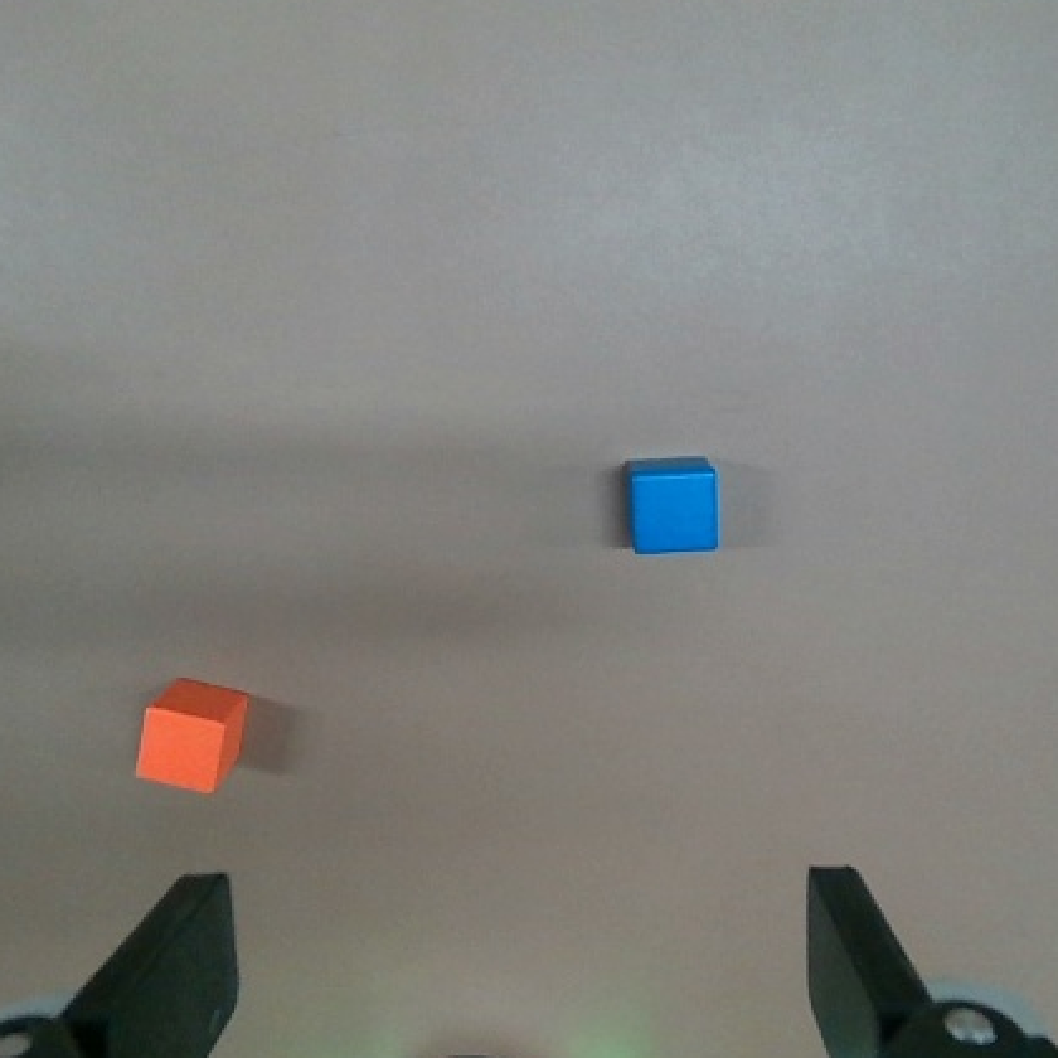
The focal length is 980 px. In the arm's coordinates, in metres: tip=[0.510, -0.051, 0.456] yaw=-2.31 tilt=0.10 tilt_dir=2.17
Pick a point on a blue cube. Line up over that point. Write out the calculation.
Blue cube: at (671, 502)
Where the gripper would land: (577, 468)
Offset right in the image ≈ 0.055 m
Offset up in the image ≈ -0.014 m
Image right, in the arm's axes = (cos(yaw), sin(yaw)) = (cos(-2.31), sin(-2.31)) = (-0.674, -0.739)
Image up, in the arm's axes = (-sin(yaw), cos(yaw)) = (0.739, -0.674)
Move = offset right × image right + offset up × image up = 0.055 × (-0.674, -0.739) + (-0.014) × (0.739, -0.674) = (-0.047, -0.031) m
Goal = tip + move = (0.510, -0.051) + (-0.047, -0.031) = (0.463, -0.082) m
Distance to move = √((-0.047)² + (-0.031)²) = 0.056 m
Lined up already (within 0.02 m)? 0.056 ≥ 0.02, so no
